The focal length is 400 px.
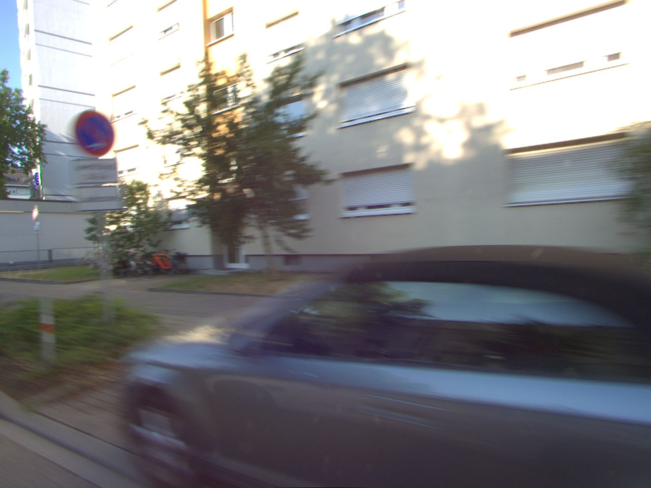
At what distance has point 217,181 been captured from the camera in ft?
38.7

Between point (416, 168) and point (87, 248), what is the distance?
28106 millimetres

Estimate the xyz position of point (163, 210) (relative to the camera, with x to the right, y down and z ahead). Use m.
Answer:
(-7.55, -1.51, 18.48)

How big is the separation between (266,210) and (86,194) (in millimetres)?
5836

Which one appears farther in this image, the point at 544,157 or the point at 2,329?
the point at 544,157

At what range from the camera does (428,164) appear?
11.2 meters

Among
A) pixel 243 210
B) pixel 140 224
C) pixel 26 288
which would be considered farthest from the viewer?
pixel 140 224

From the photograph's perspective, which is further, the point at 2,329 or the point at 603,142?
the point at 603,142

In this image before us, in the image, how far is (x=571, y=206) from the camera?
30.7ft

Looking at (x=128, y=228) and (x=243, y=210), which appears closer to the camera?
(x=243, y=210)

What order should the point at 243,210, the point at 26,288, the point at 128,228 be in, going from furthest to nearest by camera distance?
the point at 128,228
the point at 26,288
the point at 243,210

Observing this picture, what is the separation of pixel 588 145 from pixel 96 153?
9.97m

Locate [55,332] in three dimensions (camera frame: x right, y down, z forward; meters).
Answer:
(-3.51, 1.11, 5.12)

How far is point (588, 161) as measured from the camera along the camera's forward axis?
9300mm

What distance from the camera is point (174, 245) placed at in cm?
1805

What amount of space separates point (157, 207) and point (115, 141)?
14451 mm

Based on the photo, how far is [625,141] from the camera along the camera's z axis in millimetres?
7384

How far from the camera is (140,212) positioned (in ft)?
65.1

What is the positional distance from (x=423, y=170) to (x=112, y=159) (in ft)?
26.9

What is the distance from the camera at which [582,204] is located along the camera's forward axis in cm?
924

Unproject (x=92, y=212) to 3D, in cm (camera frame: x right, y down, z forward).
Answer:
(-303, -40, 517)

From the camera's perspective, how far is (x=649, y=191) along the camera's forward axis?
791cm

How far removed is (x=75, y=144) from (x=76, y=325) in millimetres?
2287
